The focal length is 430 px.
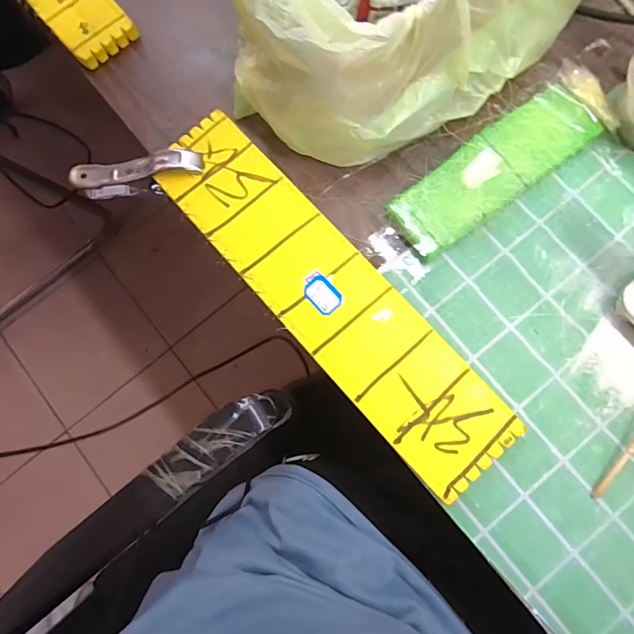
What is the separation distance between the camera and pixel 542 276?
335 millimetres

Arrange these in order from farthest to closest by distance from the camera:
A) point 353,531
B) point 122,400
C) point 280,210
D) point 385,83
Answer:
1. point 122,400
2. point 353,531
3. point 280,210
4. point 385,83

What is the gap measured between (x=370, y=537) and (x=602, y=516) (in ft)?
0.605

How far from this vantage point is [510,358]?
0.324 m

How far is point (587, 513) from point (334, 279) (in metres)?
0.245

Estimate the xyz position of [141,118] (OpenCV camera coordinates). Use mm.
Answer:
(-155, -175, 375)

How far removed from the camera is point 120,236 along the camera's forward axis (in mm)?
1056

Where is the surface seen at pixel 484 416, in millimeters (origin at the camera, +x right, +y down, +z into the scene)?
(120, 71, 305)

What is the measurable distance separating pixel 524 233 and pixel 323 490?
285 mm

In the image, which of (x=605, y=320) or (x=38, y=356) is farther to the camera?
(x=38, y=356)

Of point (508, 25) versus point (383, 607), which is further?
point (383, 607)

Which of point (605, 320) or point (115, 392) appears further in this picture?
point (115, 392)

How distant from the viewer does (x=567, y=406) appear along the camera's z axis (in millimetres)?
316

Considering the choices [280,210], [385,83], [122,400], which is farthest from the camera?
[122,400]

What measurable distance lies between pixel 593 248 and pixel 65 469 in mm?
1210

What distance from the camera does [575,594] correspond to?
0.957 feet

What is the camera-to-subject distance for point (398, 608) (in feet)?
1.155

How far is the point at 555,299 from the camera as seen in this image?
331 millimetres

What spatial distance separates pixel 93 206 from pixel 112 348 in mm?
342

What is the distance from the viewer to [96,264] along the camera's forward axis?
1064mm

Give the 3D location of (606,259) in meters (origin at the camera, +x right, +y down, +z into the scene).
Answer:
(0.228, -0.045, 0.335)

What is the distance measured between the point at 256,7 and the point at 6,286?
135.7 cm

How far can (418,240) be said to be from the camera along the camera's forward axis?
0.334m
